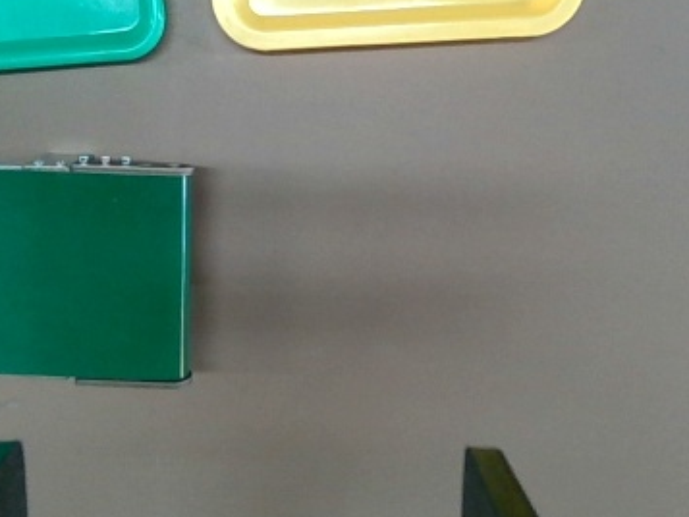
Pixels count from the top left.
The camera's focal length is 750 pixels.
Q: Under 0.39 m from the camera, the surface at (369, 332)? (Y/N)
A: N
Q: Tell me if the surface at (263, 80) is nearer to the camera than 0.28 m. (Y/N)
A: N
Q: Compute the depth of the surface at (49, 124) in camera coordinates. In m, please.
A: 0.546 m
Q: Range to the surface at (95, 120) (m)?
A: 0.547 m
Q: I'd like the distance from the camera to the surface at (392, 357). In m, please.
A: 0.612 m
